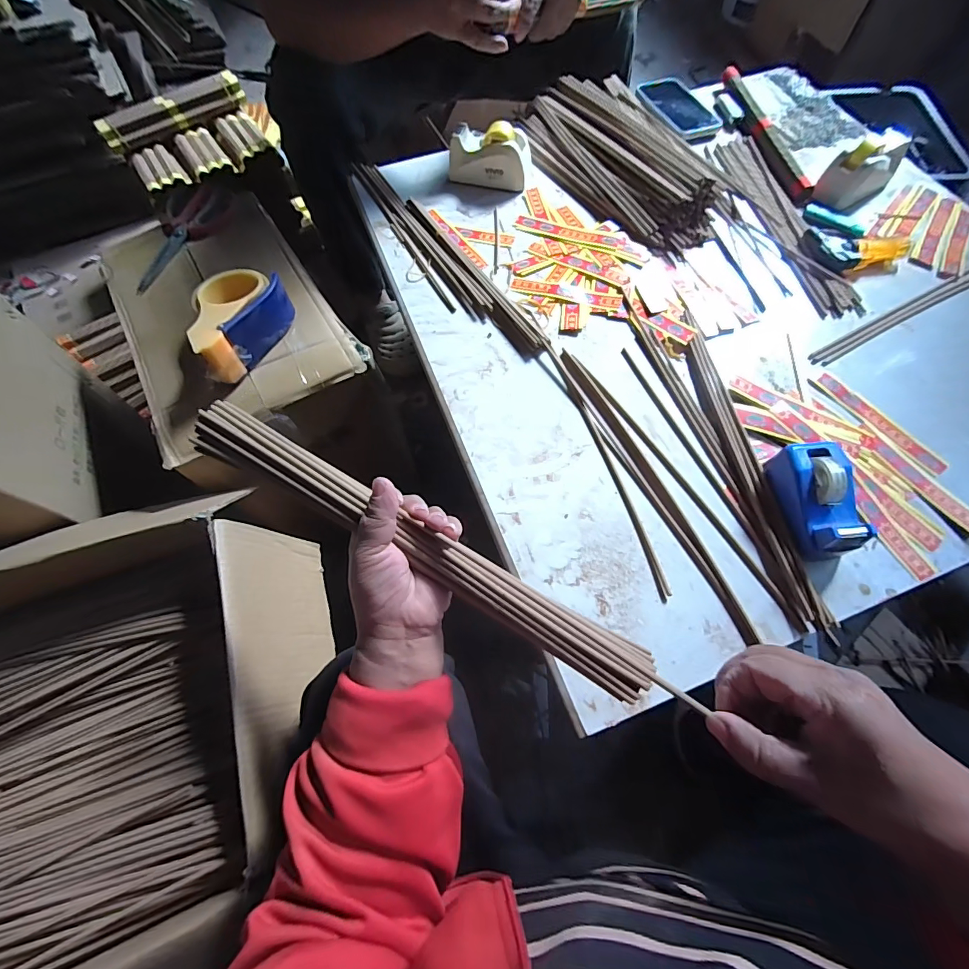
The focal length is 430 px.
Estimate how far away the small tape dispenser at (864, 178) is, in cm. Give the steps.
Opposite edges: (906, 140), (844, 214)
Real size ≈ 13.2 cm
Apparent size = √((906 − 844)² + (214 − 140)²) = 97 px
Distance = focal length × real size ÷ apparent size = 430 × 13.2 ÷ 97 = 58.5 cm
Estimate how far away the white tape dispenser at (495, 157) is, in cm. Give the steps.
Opposite edges: (448, 158), (531, 158)
Real size ≈ 11.9 cm
Apparent size = 531 − 448 = 83 px
Distance = focal length × real size ÷ apparent size = 430 × 11.9 ÷ 83 = 61.7 cm
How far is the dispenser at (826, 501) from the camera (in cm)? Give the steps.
Opposite edges: (798, 443), (839, 555)
Real size ≈ 11.0 cm
Apparent size = √((839 − 798)² + (555 − 443)²) = 119 px
Distance = focal length × real size ÷ apparent size = 430 × 11.0 ÷ 119 = 39.7 cm
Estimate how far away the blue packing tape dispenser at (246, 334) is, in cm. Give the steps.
Opposite edges: (235, 269), (234, 384)
Real size ≈ 14.5 cm
Apparent size = √((235 − 234)² + (384 − 269)²) = 115 px
Distance = focal length × real size ÷ apparent size = 430 × 14.5 ÷ 115 = 54.2 cm
